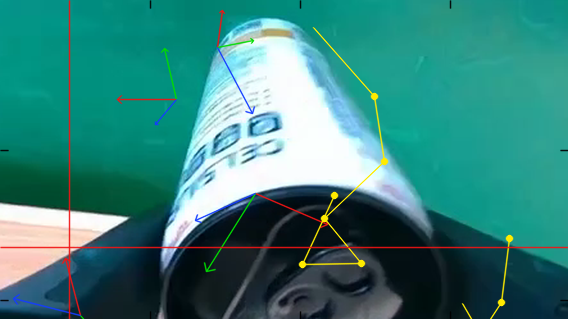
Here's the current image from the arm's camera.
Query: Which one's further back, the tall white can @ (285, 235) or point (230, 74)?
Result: point (230, 74)
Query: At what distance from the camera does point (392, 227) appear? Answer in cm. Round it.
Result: 9
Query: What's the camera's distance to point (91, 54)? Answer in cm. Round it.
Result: 20
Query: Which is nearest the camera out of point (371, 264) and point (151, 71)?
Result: point (371, 264)
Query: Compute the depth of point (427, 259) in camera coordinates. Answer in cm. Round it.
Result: 9
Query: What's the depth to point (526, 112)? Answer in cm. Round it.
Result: 25
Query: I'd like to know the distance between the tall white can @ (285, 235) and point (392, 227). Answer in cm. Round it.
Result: 2
